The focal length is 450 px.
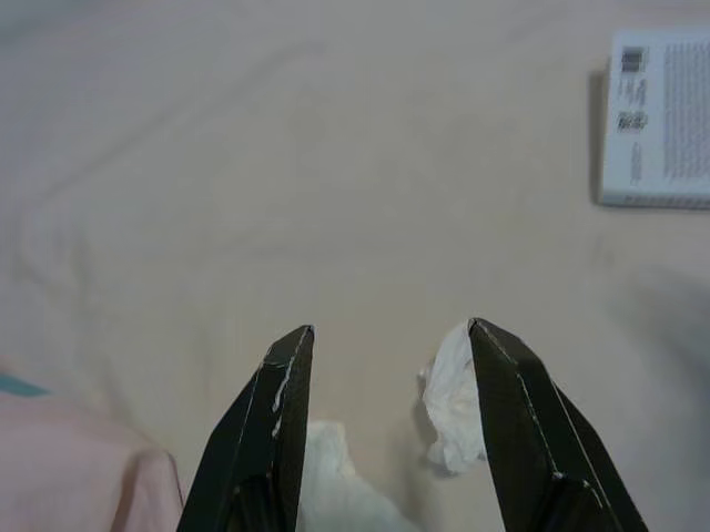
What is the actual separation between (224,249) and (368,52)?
0.241 m

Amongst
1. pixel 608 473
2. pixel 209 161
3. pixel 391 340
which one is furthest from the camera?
pixel 209 161

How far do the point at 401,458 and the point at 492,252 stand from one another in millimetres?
129

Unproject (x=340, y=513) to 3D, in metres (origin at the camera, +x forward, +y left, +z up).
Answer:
(0.208, 0.009, -0.114)

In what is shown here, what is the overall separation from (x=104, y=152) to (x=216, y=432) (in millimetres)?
441

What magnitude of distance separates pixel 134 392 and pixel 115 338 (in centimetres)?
4.8

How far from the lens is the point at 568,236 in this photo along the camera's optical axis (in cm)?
26.5

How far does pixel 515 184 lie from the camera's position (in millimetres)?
297

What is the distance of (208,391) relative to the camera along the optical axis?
0.262 meters

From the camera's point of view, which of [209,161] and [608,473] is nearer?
[608,473]

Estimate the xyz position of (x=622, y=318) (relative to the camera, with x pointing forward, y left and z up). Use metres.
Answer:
(0.230, -0.134, -0.027)

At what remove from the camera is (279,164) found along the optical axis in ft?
1.196

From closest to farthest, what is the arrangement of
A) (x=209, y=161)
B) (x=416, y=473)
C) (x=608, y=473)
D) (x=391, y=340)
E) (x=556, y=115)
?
(x=608, y=473) → (x=416, y=473) → (x=391, y=340) → (x=556, y=115) → (x=209, y=161)

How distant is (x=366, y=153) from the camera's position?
13.74 inches

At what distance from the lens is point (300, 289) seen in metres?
0.289

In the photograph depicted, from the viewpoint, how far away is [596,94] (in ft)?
1.067

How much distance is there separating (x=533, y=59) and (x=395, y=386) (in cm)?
29.1

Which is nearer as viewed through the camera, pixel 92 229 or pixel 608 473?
pixel 608 473

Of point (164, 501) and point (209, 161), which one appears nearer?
point (164, 501)

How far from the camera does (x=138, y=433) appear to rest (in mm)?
254

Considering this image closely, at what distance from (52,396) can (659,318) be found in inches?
12.32

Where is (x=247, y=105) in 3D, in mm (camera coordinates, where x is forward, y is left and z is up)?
(424, 104, 149)

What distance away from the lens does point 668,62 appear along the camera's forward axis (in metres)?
0.300
